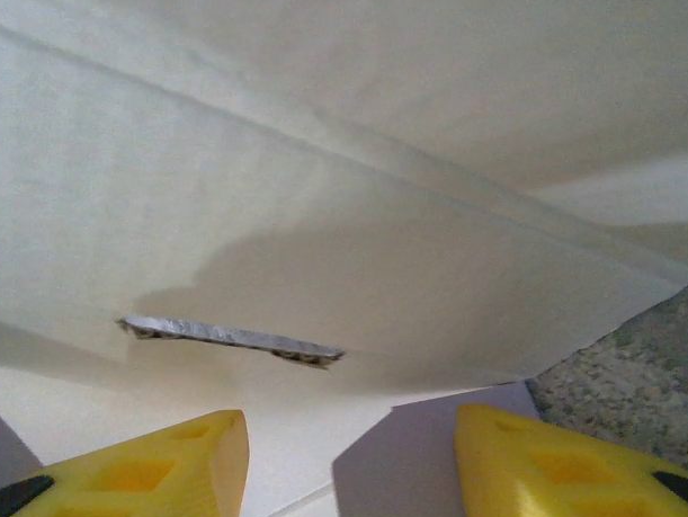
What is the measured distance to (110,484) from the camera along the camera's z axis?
6.9 cm

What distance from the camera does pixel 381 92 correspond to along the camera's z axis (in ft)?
0.158

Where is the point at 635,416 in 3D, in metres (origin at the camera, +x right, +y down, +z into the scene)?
(0.059, 0.032, 0.088)

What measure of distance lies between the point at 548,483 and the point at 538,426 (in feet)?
0.060

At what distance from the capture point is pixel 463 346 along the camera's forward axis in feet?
0.282

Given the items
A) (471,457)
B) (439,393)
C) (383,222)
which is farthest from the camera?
(439,393)

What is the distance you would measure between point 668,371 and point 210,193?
0.089m

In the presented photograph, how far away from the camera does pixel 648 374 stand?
0.283 ft

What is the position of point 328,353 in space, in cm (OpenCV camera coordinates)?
(-0.3, 1.9, 8.8)

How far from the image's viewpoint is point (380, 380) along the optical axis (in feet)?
0.315

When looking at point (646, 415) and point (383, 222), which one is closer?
point (383, 222)

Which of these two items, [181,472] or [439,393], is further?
[439,393]

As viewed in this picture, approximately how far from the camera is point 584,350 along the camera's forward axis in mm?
96

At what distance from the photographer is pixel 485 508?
0.075 metres

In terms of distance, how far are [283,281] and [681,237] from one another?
64 millimetres

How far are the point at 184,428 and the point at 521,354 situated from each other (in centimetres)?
6.9

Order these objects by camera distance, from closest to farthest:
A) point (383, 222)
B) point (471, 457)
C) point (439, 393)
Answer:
point (383, 222)
point (471, 457)
point (439, 393)

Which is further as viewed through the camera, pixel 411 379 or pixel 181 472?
pixel 411 379

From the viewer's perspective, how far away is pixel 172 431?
0.079 meters

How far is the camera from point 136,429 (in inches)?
4.60

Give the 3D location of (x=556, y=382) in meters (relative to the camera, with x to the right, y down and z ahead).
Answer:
(0.049, 0.029, 0.101)

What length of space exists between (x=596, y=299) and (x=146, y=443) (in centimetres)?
8.4
